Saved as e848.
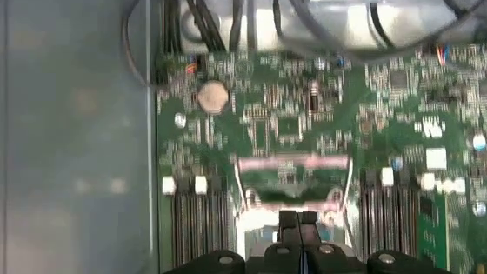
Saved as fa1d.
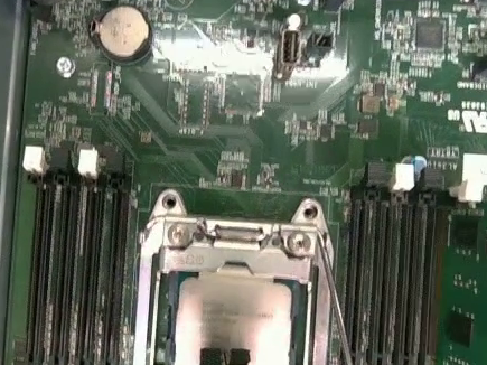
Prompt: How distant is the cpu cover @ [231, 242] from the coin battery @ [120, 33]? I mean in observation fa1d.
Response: 9.3 centimetres

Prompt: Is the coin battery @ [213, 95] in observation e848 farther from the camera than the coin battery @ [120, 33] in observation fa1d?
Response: yep

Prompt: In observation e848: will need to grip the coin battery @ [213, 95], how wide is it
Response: 2.2 centimetres

